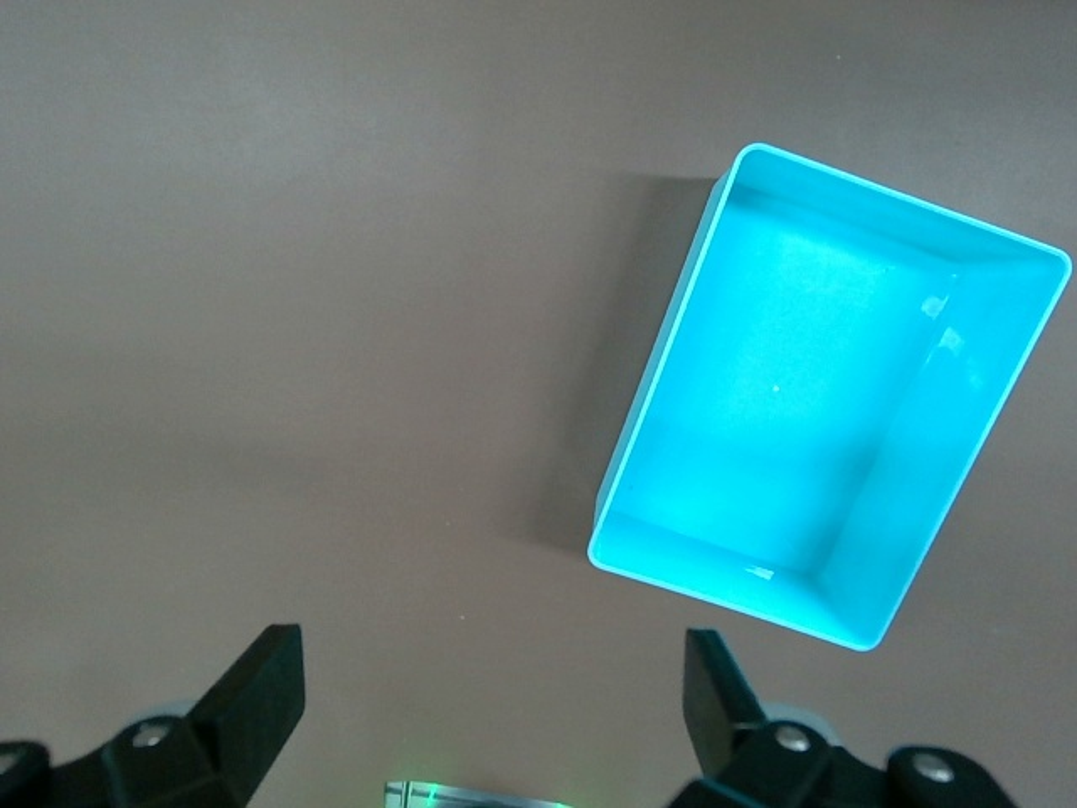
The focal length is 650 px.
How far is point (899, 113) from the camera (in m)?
0.51
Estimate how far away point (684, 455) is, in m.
0.58
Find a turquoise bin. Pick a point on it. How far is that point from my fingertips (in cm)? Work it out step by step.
Where the fingertips would meet: pixel (499, 643), depth ≈ 16.4 cm
Turquoise bin: pixel (854, 324), depth ≈ 54.8 cm
Ahead = object depth - fingertip depth = 54.8 - 16.4 = 38.4 cm
Right of the fingertips ≈ 27.4 cm
Down from the fingertips ≈ -13.0 cm
Total distance = sqrt(ahead^2 + right^2 + down^2) = sqrt(38.4^2 + 27.4^2 + (-13.0)^2) = 48.9 cm
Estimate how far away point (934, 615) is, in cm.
60.7
